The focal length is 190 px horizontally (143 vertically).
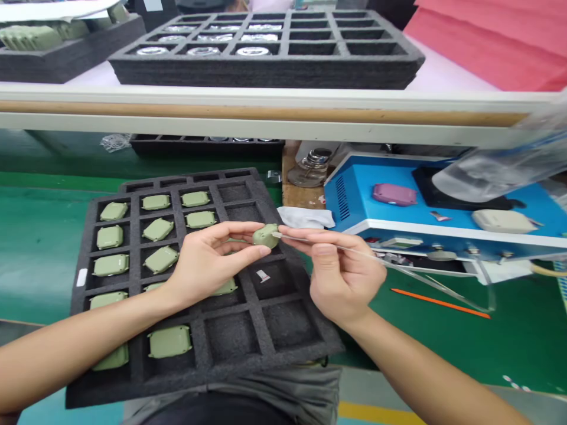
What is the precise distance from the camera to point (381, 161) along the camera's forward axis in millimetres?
370

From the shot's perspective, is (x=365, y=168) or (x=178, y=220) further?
(x=365, y=168)

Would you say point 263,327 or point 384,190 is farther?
point 384,190

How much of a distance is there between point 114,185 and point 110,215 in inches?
8.45

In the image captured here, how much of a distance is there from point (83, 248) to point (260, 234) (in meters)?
0.27

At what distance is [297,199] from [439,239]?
0.22 metres

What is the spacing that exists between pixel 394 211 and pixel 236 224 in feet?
0.70

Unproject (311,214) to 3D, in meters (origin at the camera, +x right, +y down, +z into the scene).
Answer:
(0.047, 0.006, 0.382)

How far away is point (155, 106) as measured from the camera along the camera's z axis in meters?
0.20

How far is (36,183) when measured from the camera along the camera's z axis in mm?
316

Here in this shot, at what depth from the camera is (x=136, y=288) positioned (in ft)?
0.68

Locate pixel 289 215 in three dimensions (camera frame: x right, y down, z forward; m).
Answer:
(0.008, 0.008, 0.392)

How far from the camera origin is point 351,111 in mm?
243

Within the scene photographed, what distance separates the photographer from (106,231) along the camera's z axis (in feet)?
0.79

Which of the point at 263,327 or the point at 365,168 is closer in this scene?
the point at 263,327

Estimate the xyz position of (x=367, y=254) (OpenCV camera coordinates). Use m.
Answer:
(0.071, 0.050, 0.201)

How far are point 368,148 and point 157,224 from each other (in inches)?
21.54

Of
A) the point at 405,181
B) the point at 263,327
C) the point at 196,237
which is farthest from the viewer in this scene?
the point at 405,181

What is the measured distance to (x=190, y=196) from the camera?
1.051 ft

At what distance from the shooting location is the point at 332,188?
0.42 meters

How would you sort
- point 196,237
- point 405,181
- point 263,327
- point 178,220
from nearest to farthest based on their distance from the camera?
point 196,237, point 263,327, point 178,220, point 405,181

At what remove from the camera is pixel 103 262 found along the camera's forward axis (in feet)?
0.71

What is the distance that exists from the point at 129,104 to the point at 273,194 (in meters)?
0.33
